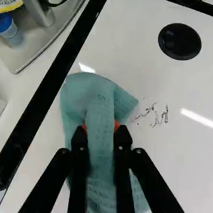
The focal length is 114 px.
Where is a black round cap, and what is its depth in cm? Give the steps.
Pixel: (179, 41)
Endpoints: (158, 41), (201, 41)
Size in pixels = 201 - 158 = 43 px
Real size ≈ 9.1 cm
Distance = focal length · real size / size in pixels = 114 · 9.1 / 43 = 24.1 cm
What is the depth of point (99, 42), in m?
0.242
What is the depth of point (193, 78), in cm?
21.9
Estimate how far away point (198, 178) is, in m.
0.185
